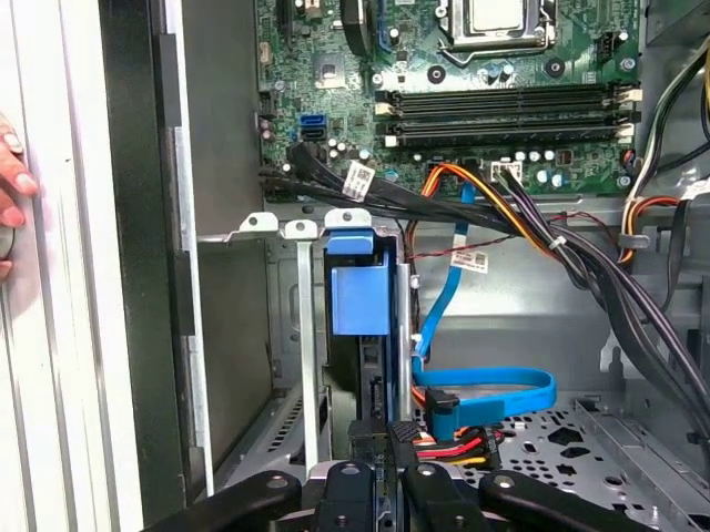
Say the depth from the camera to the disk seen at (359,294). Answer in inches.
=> Depth: 6.6 in.
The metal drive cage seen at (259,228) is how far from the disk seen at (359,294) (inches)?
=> I'd say 1.8 in.
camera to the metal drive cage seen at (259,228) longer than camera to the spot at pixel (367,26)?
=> No
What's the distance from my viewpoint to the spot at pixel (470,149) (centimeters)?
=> 28.4 cm.
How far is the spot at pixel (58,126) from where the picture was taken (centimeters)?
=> Looks like 34.2 cm.
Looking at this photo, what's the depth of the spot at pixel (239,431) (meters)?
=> Close to 0.249 m.
